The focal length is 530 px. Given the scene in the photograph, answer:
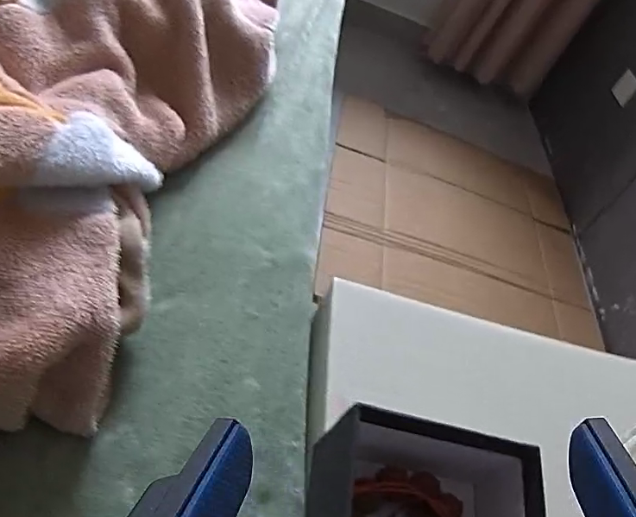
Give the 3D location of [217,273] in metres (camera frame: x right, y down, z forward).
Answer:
(-0.061, 0.008, 0.318)

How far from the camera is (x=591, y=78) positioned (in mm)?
1402

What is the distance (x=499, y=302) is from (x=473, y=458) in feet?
2.843

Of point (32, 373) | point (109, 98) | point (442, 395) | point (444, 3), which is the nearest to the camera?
point (32, 373)

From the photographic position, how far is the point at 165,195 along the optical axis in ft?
1.119

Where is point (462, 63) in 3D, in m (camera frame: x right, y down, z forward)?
(0.437, -0.624, 1.560)

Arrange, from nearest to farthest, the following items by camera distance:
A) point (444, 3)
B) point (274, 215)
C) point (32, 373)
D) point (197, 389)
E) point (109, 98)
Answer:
1. point (32, 373)
2. point (197, 389)
3. point (109, 98)
4. point (274, 215)
5. point (444, 3)

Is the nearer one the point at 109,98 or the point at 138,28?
the point at 109,98

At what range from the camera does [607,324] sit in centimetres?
109.4

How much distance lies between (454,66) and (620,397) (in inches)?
56.37

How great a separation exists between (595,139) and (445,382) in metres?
1.279

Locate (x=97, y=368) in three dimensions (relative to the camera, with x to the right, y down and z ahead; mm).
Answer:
(-102, 48, 225)

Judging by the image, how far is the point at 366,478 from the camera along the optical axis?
241 millimetres

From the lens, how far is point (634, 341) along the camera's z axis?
0.989 m

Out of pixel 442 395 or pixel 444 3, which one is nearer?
pixel 442 395

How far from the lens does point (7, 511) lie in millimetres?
193

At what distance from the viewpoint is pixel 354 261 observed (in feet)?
3.285

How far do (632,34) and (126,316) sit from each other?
1.543 m

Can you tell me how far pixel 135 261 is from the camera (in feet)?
0.868

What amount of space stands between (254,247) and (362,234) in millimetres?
723

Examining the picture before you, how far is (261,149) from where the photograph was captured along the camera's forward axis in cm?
40.6

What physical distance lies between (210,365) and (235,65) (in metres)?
0.239

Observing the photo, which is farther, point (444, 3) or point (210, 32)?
point (444, 3)
